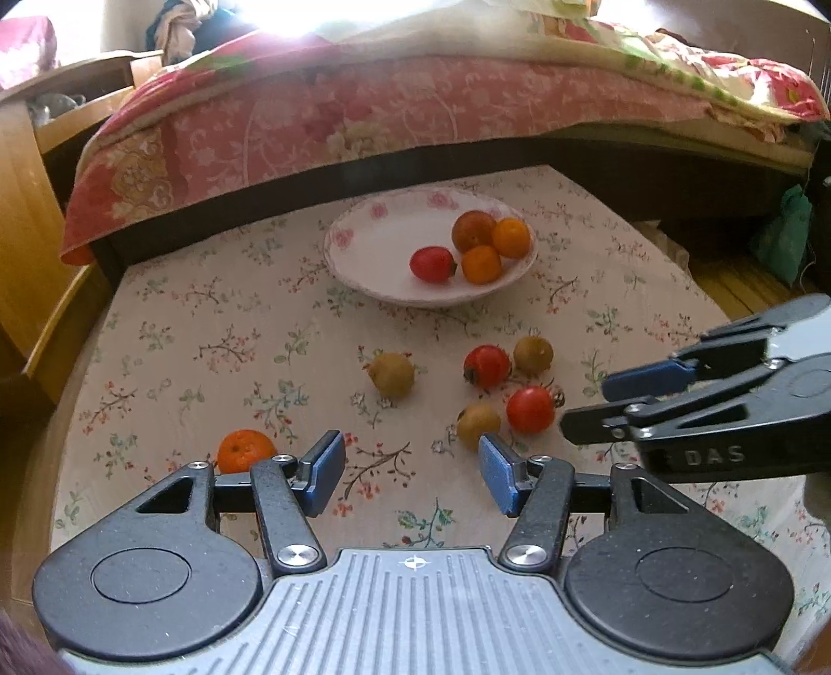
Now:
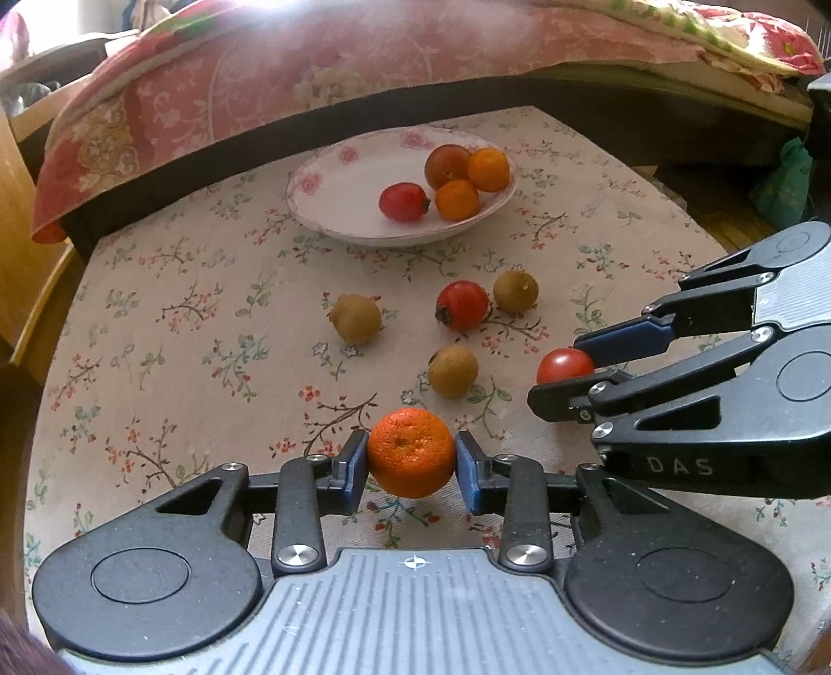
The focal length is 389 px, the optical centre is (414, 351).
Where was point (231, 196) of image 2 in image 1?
[263, 240]
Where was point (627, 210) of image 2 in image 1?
[633, 274]
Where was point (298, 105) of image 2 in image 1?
[331, 156]
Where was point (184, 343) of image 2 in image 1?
[224, 383]
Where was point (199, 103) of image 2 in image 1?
[235, 144]
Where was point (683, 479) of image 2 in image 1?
on the gripper
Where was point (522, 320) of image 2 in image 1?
[537, 379]
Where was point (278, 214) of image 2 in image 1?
[311, 263]
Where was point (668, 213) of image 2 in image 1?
[670, 276]
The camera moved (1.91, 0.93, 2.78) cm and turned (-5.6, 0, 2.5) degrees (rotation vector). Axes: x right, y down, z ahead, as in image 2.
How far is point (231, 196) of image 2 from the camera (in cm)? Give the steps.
In image 1: (263, 240)
Lens distortion: too large to triangulate
Depth ~ 34.6 cm
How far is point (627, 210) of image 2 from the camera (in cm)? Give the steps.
In image 1: (633, 274)
Lens distortion: too large to triangulate
Depth ~ 28.7 cm
